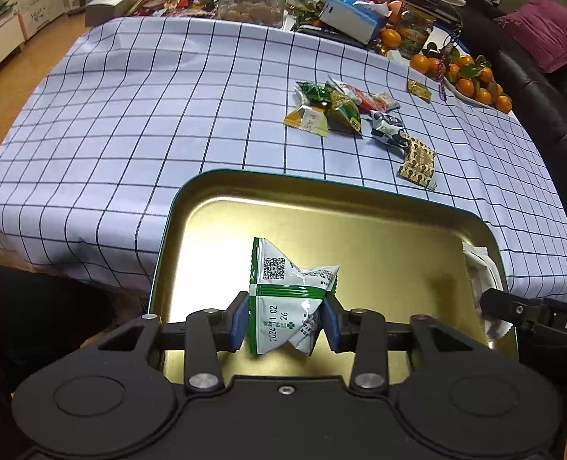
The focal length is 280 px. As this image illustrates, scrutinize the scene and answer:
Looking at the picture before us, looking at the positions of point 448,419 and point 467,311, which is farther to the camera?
point 467,311

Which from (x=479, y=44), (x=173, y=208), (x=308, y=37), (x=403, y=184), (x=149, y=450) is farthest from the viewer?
(x=479, y=44)

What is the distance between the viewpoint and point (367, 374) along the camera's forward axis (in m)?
0.06

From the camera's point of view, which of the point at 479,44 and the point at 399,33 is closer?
the point at 399,33

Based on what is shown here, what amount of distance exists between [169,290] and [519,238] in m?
0.41

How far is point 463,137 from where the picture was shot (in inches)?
13.86

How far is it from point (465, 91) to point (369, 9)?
0.805 ft

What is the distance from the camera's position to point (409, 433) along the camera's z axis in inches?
1.61

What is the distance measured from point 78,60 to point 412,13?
60.7cm

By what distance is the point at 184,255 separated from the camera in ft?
0.65

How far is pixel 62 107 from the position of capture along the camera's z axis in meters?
0.28

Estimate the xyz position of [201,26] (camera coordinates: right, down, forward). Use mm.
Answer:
(-123, -304, 326)

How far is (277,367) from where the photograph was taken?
6.90 inches

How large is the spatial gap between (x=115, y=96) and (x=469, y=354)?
426mm

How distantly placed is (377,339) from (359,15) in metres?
0.51

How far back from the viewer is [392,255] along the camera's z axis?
9.12 inches

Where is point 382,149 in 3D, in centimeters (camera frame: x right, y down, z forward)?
(11.7, -9.5, 30.7)

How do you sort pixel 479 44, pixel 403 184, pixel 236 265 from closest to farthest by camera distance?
pixel 236 265 → pixel 403 184 → pixel 479 44

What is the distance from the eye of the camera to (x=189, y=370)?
0.06 m

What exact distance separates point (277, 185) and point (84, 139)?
0.25 metres

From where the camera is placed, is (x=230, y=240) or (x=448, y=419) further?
(x=230, y=240)

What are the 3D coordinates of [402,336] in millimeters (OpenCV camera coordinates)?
(43, 39, 90)

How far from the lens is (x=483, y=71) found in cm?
38.9
